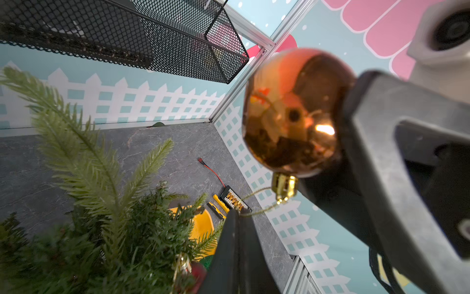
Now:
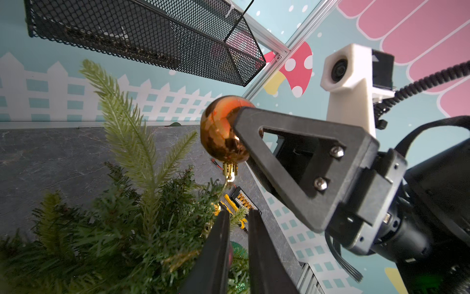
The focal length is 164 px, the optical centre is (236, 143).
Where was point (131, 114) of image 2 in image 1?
[83, 128]
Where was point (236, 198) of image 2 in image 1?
[226, 197]
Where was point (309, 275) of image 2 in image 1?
[299, 267]
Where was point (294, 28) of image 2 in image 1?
[279, 20]
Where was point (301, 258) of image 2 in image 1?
[292, 251]
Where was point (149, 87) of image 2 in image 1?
[126, 86]
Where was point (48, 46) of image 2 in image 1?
out of view
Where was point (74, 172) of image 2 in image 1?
[43, 184]
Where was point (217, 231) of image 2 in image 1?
on the gripper
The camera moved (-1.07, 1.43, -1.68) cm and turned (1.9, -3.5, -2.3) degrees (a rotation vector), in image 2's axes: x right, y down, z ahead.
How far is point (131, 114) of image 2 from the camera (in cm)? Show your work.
Same point in image 1: (83, 128)
Lens distortion: small
Corrected for the turn = (83, 128) rotated by (-1.9, 3.5, 2.3) degrees = (102, 129)
Shift in x = 102 - 131 = -29 px
Pixels from centre = 102 - 236 = -134 px
Depth = (focal length × move right - pixels from centre × move ahead) / shift = (164 × (-1.07) - (-134) × (-1.68)) / (-29) = (-175.48 - 225.12) / (-29) = -400.6 / (-29) = 13.8 cm
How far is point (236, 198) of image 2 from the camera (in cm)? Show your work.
Same point in image 1: (226, 197)
Lens distortion: small
Corrected for the turn = (226, 197) rotated by (-1.9, 3.5, 2.3) degrees = (234, 203)
Shift in y = 203 - 198 = 5 px, too small to triangulate
Depth ≈ 64.8 cm
